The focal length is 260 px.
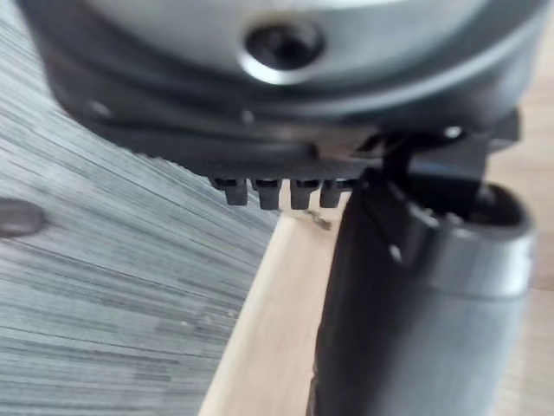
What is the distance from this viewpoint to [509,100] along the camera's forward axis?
46mm

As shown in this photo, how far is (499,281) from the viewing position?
0.041 metres

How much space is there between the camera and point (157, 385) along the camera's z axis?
2.048ft

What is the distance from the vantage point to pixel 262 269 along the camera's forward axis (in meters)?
0.786

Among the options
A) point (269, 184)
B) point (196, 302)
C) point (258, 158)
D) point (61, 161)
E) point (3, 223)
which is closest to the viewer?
point (258, 158)

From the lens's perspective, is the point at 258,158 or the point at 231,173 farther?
the point at 231,173

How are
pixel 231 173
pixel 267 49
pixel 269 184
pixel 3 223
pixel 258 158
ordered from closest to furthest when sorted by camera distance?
pixel 267 49 → pixel 258 158 → pixel 231 173 → pixel 269 184 → pixel 3 223

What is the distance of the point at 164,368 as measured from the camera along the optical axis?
2.068ft

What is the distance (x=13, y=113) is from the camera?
408 mm

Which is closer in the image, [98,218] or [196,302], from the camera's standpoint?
[98,218]

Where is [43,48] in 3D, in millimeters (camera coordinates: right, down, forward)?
(-40, -29, 41)

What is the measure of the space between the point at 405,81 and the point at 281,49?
21mm

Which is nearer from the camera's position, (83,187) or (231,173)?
(231,173)

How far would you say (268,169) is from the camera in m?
0.082

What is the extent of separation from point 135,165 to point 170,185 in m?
0.080

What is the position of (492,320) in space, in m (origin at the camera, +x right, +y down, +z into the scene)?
(0.034, 0.016, 0.042)

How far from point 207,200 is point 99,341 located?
1.227 feet

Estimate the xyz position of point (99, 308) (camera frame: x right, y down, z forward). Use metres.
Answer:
(-0.384, 0.174, 0.523)

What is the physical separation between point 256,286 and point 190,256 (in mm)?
220

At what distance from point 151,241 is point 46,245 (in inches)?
6.89

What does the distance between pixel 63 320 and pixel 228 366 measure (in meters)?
0.409

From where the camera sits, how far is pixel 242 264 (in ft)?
2.484

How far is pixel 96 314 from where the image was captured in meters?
0.520
